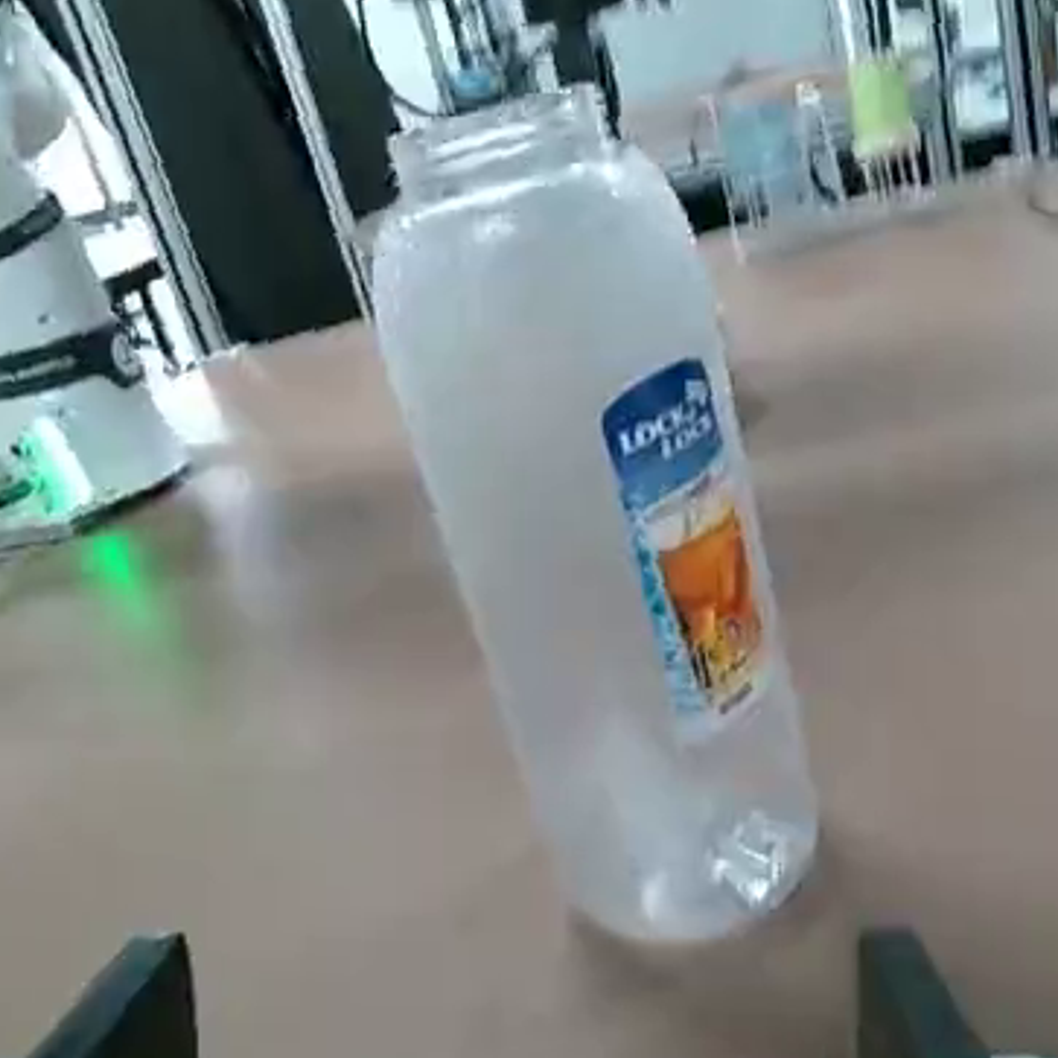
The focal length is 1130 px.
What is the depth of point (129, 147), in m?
1.464
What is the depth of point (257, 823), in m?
0.461
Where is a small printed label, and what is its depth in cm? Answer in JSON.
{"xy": [663, 432], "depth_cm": 28.3}
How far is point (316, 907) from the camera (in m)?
0.401
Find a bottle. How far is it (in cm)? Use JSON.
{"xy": [546, 310], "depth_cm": 26.8}
